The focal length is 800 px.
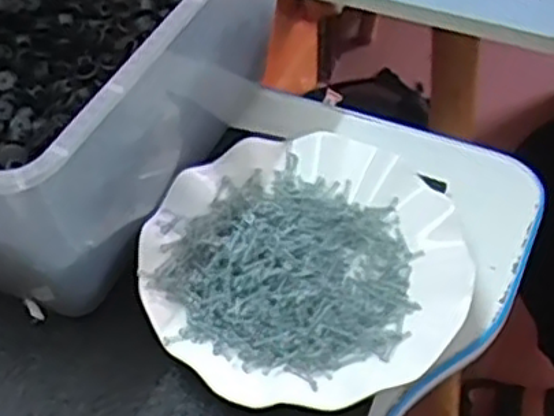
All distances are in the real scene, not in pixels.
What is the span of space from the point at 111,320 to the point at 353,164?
0.177m

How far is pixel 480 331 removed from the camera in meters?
0.459

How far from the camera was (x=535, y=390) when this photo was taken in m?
1.066

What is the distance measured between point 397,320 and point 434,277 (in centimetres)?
3.8

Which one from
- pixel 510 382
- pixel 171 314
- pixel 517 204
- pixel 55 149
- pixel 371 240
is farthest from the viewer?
pixel 510 382

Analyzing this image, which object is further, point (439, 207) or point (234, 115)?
point (234, 115)

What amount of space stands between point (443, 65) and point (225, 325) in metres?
0.362

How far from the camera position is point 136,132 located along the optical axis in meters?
0.415

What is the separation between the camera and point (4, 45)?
572 millimetres

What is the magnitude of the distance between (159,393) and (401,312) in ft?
0.455

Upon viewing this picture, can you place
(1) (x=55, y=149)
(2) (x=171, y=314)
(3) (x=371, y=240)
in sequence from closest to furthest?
(1) (x=55, y=149)
(2) (x=171, y=314)
(3) (x=371, y=240)

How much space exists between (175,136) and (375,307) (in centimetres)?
16.3

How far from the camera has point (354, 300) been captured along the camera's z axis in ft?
1.451

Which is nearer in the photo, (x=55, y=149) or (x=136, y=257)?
(x=55, y=149)

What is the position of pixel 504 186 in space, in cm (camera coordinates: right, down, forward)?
(15.3, -1.4, 53.5)

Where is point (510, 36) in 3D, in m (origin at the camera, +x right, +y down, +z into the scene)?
(0.157, -0.115, 0.541)

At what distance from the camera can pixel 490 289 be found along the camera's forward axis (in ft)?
1.571

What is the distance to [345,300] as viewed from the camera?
1.446 feet

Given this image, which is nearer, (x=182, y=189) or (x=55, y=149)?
(x=55, y=149)

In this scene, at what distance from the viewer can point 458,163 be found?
0.541 meters

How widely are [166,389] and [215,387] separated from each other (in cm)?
3.7

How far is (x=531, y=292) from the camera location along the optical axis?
0.855 m

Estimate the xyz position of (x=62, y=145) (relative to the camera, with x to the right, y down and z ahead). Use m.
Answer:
(-0.090, -0.026, 0.341)
